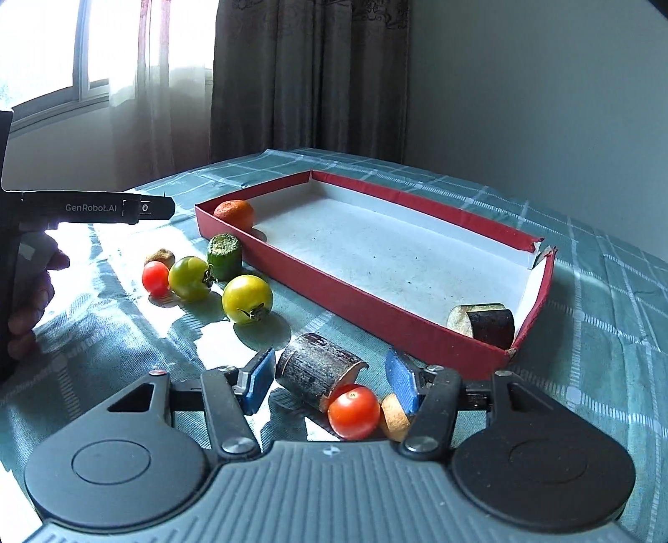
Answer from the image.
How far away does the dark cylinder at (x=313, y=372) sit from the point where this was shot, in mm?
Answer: Looks like 141 millimetres.
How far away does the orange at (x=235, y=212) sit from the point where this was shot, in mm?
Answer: Looks like 297 millimetres.
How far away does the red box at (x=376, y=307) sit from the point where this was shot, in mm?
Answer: Looks like 184 millimetres.
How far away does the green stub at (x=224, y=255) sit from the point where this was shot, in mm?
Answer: Looks like 242 millimetres.
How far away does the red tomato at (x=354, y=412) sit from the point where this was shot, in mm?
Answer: Looks like 128 millimetres.
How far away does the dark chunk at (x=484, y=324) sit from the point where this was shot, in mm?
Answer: Looks like 165 millimetres.
